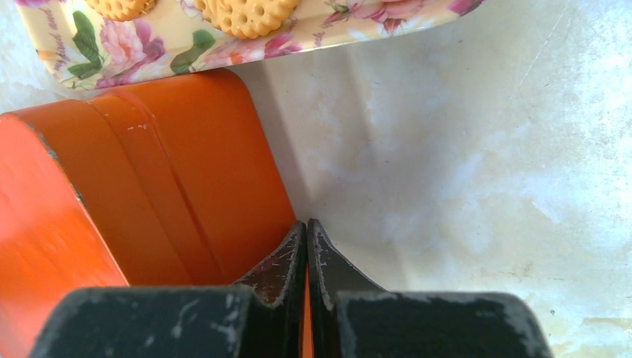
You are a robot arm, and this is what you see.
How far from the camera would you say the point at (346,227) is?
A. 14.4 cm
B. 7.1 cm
A. 14.4 cm
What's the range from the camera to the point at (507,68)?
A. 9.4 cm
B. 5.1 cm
A. 9.4 cm
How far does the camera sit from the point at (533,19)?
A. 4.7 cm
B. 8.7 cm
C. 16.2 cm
B. 8.7 cm
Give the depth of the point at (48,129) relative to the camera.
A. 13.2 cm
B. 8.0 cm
B. 8.0 cm
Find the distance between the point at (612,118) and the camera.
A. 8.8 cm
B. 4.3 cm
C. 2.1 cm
A. 8.8 cm
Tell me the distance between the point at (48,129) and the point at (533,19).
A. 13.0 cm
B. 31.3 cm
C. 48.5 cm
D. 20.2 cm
A. 13.0 cm
